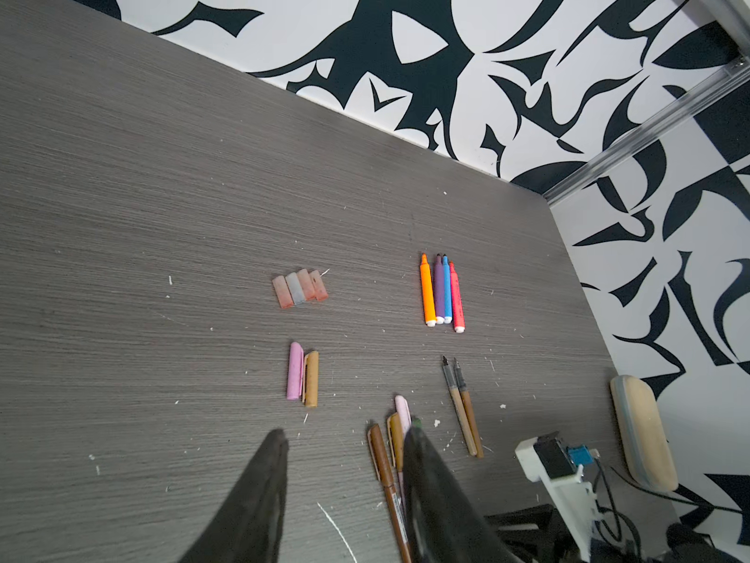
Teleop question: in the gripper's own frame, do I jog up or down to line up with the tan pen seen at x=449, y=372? down
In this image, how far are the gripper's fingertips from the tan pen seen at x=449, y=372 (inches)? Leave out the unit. 16.0
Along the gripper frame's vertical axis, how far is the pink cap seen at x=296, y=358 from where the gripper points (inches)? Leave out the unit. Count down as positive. 6.3
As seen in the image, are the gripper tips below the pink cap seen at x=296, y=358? yes
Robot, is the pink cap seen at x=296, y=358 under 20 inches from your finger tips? yes
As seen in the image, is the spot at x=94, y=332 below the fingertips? no
